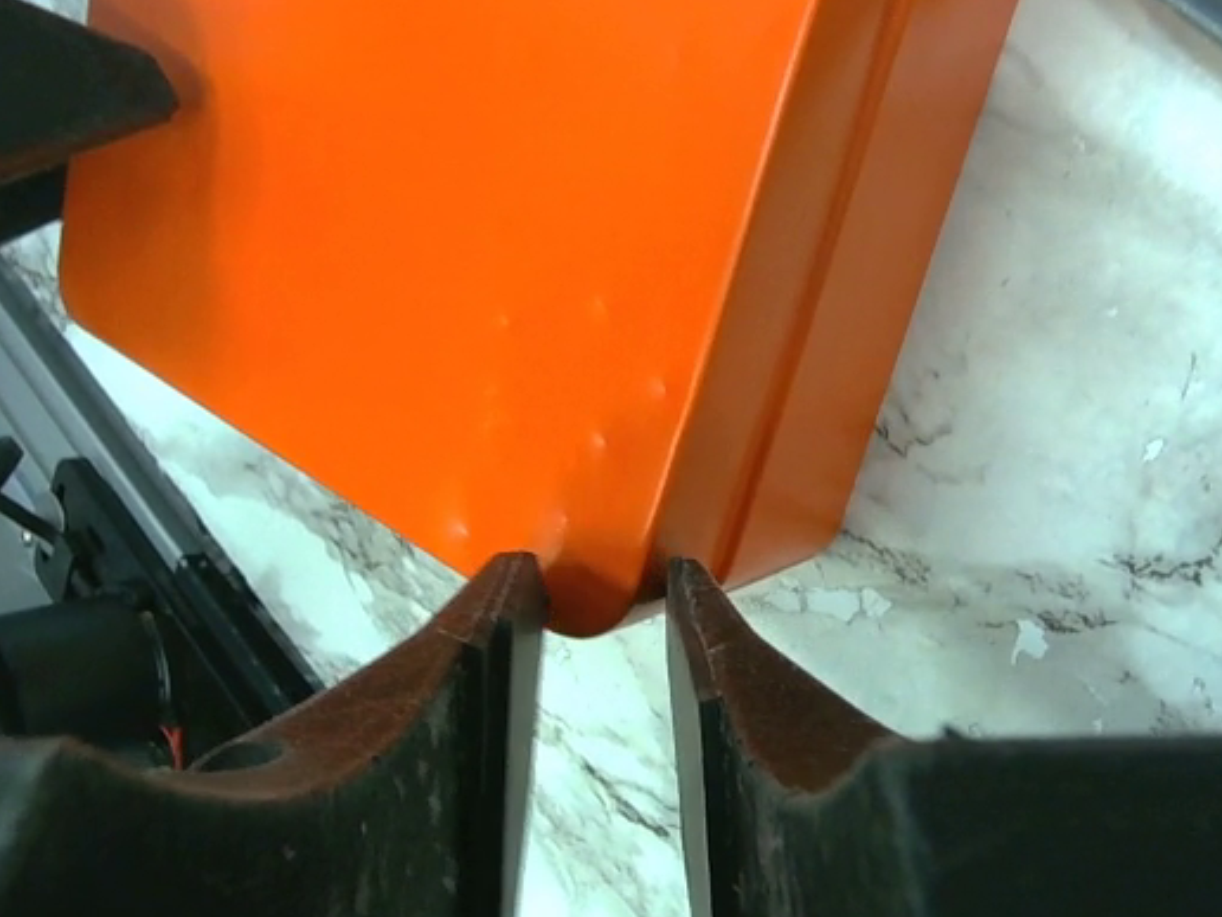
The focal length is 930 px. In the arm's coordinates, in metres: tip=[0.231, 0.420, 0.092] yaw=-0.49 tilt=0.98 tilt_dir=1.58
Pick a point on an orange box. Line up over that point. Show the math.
Orange box: at (536, 209)
Spot straight below the gripper: (598, 581)
Offset right in the picture ≈ -0.008 m
Offset up in the picture ≈ 0.059 m
Picture right, in the arm's axes = (cos(yaw), sin(yaw)) = (cos(-0.49), sin(-0.49)) = (0.882, -0.471)
Picture up, in the arm's axes = (-sin(yaw), cos(yaw)) = (0.471, 0.882)
Move = offset right * picture right + offset up * picture up = -0.008 * (0.882, -0.471) + 0.059 * (0.471, 0.882) = (0.021, 0.056) m
Goal = tip + move = (0.231, 0.420) + (0.021, 0.056) = (0.252, 0.476) m
Distance to move = sqrt(0.021^2 + 0.056^2) = 0.060 m
Lined up before moving (within 0.02 m)? 0.060 >= 0.02, so no
